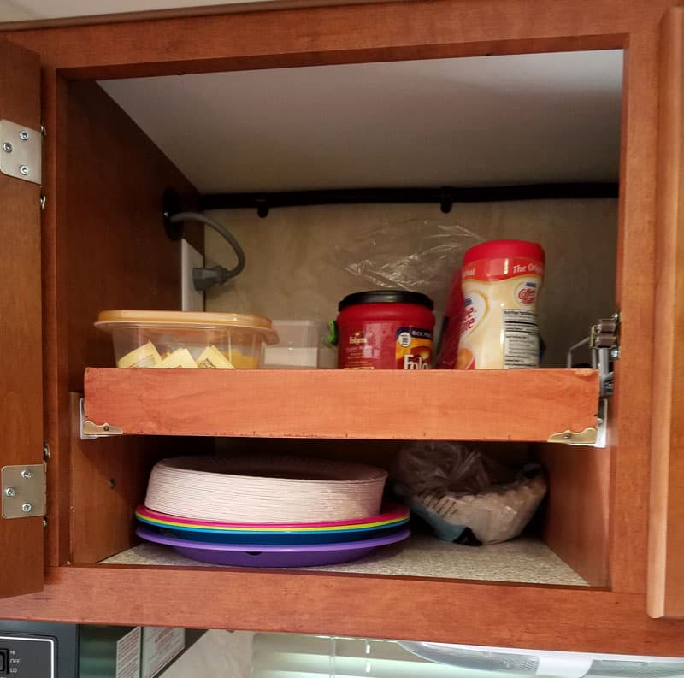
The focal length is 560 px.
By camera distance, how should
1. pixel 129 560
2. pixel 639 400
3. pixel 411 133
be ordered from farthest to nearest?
pixel 411 133 > pixel 129 560 > pixel 639 400

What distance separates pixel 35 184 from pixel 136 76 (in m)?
0.16

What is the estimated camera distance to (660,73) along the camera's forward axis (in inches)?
20.7

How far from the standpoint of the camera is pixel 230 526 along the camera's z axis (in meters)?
0.61

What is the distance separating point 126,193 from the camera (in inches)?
30.0

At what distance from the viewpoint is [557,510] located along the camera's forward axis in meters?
0.74

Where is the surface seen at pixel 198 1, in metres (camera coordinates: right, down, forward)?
(-0.14, -0.33, 0.56)

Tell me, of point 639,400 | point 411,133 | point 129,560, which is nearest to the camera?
point 639,400

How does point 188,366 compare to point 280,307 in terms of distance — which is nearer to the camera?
point 188,366

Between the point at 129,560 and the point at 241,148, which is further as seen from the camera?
the point at 241,148

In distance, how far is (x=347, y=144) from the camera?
2.80 ft

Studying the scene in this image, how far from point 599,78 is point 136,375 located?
63 centimetres

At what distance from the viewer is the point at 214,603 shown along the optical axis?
1.86 feet

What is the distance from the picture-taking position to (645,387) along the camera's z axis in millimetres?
521

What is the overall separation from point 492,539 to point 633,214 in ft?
1.49

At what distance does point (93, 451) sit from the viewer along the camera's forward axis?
2.08 feet

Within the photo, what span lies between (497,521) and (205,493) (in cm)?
38

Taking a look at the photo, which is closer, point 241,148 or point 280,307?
point 241,148

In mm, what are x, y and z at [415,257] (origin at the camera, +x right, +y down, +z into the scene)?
(133, -146, 1012)

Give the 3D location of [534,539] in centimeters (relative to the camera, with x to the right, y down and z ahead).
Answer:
(27, 28, 79)

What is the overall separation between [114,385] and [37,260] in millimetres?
146

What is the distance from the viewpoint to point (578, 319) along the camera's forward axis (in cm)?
98

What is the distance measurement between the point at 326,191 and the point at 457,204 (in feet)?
0.78
